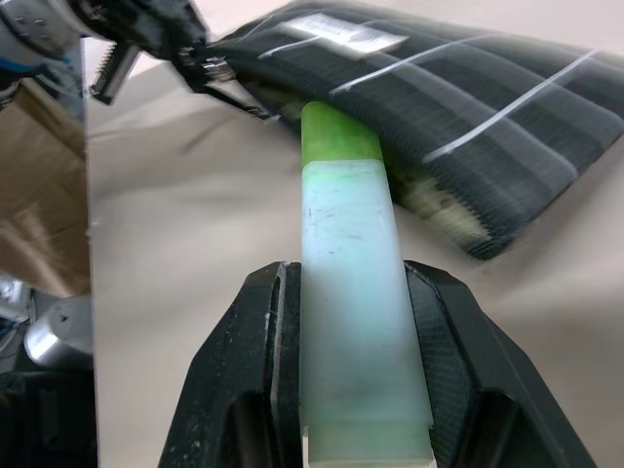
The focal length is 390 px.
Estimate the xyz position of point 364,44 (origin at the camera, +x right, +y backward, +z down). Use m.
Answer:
(0.023, -0.158, -0.079)

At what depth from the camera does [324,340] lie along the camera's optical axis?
76 millimetres

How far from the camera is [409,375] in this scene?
0.234ft

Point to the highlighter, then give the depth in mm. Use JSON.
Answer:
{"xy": [351, 293], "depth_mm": 82}

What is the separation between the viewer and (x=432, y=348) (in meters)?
0.072

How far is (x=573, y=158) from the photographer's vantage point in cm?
12.6

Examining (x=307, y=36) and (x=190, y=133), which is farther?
(x=190, y=133)

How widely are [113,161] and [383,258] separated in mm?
293

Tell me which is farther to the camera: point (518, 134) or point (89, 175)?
point (89, 175)

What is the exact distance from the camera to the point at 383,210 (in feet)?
0.325

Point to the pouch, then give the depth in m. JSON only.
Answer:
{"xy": [468, 107], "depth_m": 0.131}

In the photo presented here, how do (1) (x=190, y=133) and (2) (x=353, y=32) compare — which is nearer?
(2) (x=353, y=32)

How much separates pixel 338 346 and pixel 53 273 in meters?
0.868

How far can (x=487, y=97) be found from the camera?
0.137m

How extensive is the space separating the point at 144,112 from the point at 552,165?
0.322 metres

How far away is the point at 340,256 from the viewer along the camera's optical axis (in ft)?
0.292

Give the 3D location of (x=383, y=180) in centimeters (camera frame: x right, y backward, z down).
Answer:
(2.1, -10.7, -1.5)

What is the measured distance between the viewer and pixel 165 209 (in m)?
0.261
